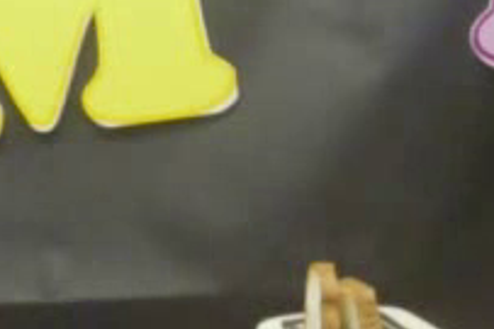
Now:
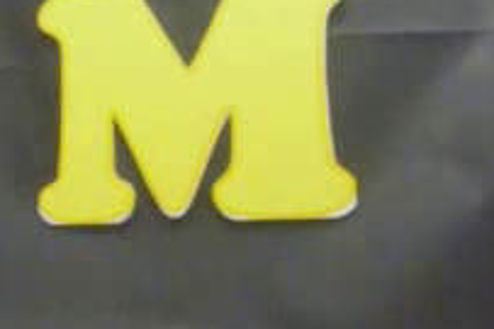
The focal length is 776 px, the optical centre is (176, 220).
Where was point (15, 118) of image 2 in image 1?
out of view
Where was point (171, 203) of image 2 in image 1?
[40, 117]
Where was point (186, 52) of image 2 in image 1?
out of view
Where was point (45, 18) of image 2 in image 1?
out of view
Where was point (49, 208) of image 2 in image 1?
out of view
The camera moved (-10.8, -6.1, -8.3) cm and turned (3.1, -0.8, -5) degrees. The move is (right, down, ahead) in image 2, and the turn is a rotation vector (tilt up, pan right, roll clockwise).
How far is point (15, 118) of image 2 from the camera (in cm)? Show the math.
In image 1: out of view, so can't triangulate
Estimated depth ≈ 88.6 cm
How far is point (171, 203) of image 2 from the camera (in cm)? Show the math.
In image 1: (40, 117)
Lens distortion: too large to triangulate
Estimated depth ≈ 82.3 cm
